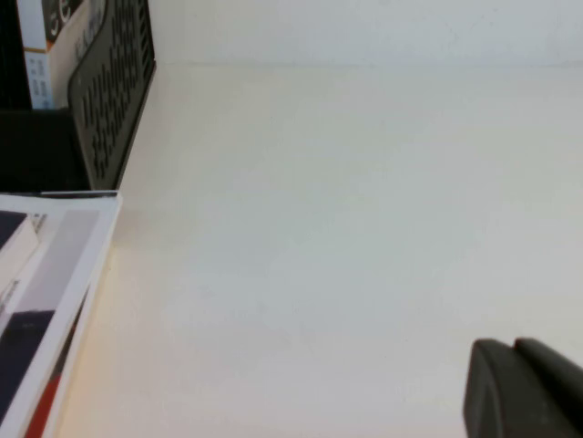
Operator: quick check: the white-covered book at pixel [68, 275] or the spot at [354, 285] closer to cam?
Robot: The white-covered book at pixel [68, 275].
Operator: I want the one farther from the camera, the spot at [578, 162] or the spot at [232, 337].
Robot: The spot at [578, 162].
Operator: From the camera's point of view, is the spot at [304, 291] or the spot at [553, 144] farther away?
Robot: The spot at [553, 144].
